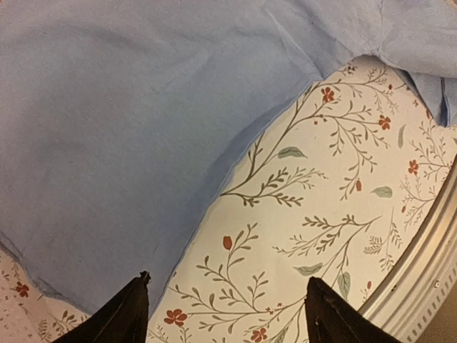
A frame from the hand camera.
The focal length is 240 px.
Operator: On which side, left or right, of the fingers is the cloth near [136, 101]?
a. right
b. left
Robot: b.
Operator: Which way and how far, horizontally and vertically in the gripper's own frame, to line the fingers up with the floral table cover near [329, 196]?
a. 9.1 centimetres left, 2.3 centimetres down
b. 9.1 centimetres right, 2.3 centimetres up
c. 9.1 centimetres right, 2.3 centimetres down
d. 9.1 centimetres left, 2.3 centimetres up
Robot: c.
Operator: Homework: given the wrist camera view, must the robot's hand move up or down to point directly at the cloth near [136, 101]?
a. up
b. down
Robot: a.
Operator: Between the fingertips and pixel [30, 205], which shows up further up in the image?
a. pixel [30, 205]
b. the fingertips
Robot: a.
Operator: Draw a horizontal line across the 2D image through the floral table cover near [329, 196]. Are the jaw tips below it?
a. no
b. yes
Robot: b.
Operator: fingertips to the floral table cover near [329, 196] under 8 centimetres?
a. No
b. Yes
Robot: a.
